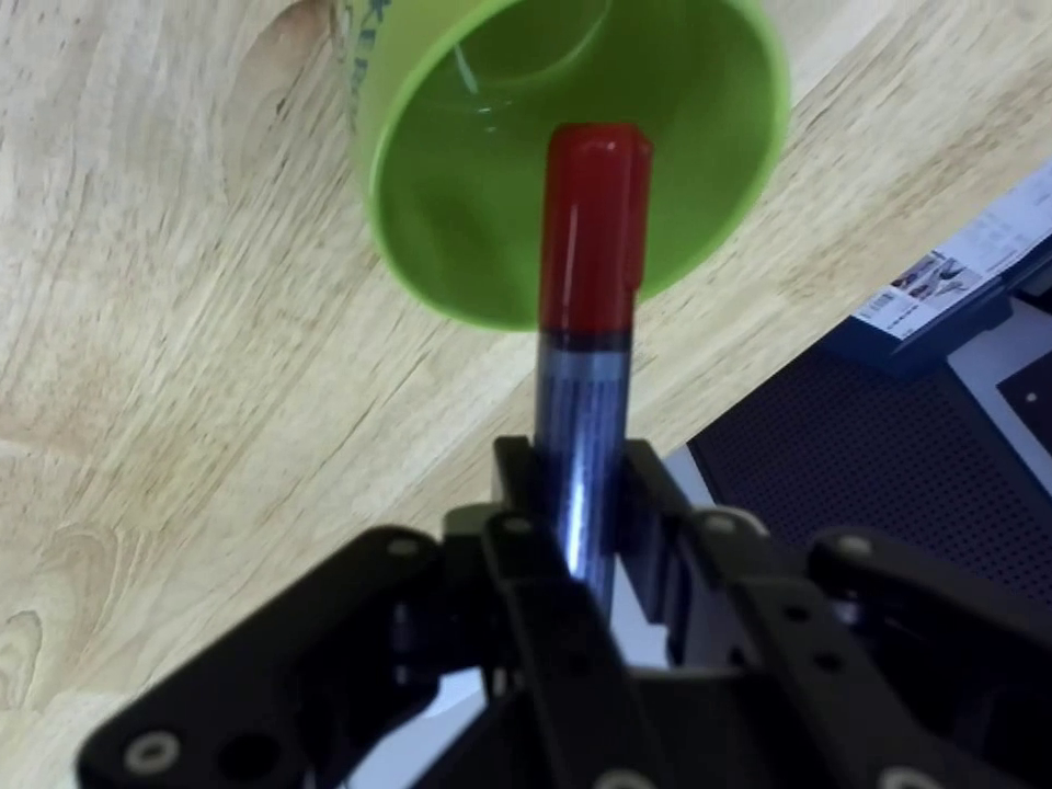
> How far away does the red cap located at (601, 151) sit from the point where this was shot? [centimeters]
14.3 centimeters
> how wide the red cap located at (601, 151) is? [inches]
0.7 inches
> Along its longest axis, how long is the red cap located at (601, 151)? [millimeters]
37 millimeters
